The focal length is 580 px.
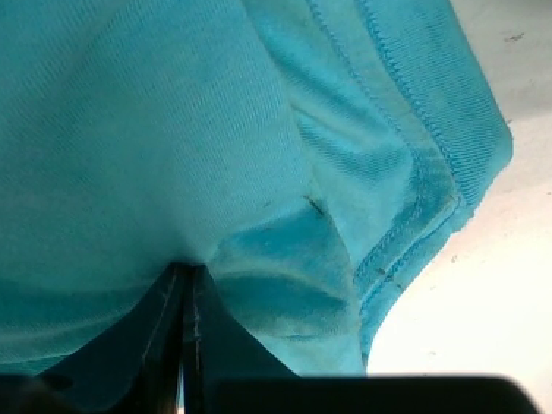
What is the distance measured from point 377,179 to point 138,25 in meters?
0.07

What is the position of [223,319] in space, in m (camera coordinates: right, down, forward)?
(-0.010, 0.021, 0.106)

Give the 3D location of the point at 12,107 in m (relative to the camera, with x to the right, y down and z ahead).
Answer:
(-0.047, -0.018, 0.098)

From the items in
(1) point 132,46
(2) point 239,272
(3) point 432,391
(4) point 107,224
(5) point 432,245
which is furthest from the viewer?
(5) point 432,245

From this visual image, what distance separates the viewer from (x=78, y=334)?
0.14 m

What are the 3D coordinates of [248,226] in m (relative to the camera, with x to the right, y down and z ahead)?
(-0.007, 0.005, 0.141)

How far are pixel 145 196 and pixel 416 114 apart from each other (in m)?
0.07

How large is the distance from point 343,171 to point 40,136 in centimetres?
7.2

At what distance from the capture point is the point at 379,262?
0.17m

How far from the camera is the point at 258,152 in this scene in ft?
0.42

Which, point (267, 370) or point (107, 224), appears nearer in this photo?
point (267, 370)

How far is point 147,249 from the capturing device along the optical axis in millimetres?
135

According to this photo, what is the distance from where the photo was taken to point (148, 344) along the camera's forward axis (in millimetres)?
91

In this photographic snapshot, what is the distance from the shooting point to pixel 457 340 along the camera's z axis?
0.25 metres

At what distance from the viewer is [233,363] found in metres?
0.09

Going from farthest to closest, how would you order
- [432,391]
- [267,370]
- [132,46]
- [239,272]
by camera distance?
[239,272]
[132,46]
[267,370]
[432,391]

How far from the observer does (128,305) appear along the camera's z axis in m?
0.14

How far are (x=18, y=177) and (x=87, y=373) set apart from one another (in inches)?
1.93

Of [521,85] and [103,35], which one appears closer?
[103,35]

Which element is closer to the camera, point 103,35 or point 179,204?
point 103,35

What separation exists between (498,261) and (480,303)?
26 millimetres

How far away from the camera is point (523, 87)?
153 millimetres
